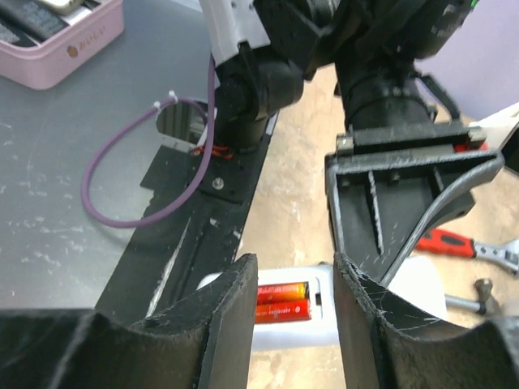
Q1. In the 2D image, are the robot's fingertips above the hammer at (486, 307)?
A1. Yes.

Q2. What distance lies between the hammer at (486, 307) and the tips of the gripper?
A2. About 39 cm.

